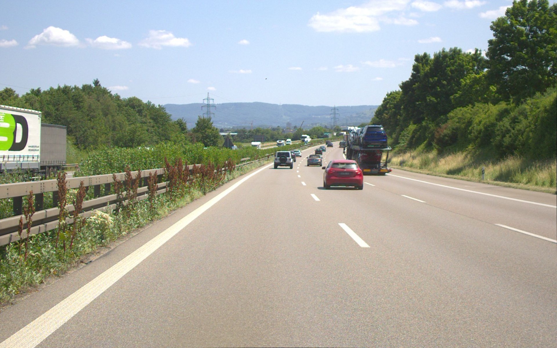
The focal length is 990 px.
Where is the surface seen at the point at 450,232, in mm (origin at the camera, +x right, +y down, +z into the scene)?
(3651, 1292, 20932)

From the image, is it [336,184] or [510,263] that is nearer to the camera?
[510,263]

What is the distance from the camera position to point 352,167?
4529 cm

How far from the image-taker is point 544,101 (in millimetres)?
73057

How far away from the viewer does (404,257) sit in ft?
51.3

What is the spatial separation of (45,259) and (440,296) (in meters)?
4.99

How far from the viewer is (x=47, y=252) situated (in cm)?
1342

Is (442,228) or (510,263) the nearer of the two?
(510,263)

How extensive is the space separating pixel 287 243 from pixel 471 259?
12.3 feet

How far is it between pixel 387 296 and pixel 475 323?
194cm

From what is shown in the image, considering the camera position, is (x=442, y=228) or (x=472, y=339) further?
(x=442, y=228)

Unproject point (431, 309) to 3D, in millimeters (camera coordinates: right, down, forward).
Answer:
(1602, 1428, 10269)

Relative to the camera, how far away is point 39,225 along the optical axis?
1349 centimetres

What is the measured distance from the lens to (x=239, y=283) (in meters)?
12.2

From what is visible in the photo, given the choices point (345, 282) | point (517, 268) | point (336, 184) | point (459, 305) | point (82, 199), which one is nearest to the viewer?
point (459, 305)

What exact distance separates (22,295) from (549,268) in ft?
25.4

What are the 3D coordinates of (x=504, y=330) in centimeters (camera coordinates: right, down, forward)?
(209, 145, 911)

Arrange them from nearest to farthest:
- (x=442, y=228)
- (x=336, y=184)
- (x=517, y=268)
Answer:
(x=517, y=268), (x=442, y=228), (x=336, y=184)

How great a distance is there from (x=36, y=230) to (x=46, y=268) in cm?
87

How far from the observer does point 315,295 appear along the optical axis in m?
11.0

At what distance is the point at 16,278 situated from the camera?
1104 centimetres

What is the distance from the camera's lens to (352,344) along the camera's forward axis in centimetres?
833

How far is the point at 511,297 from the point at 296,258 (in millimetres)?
4651
